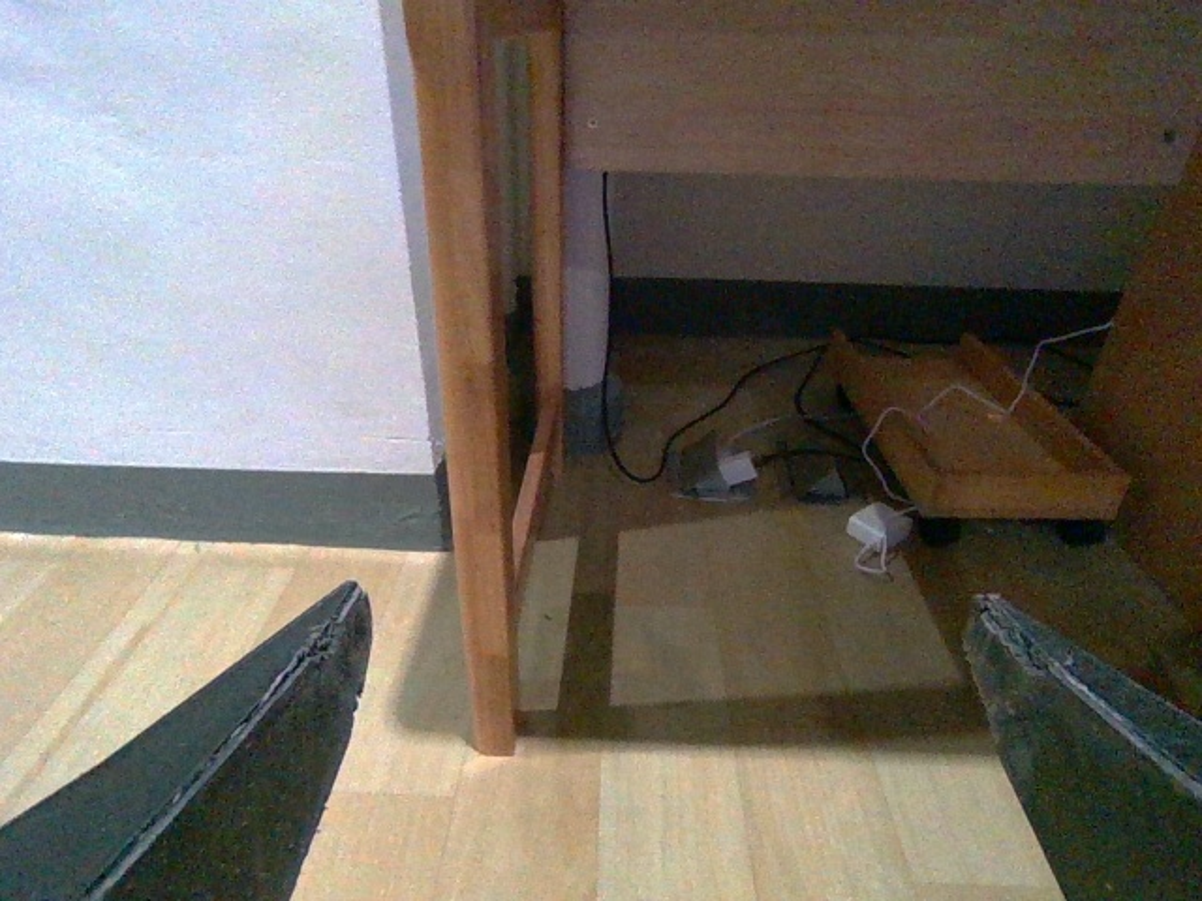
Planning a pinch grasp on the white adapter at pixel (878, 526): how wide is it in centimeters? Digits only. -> 6.6
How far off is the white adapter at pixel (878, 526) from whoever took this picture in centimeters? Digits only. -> 94.5
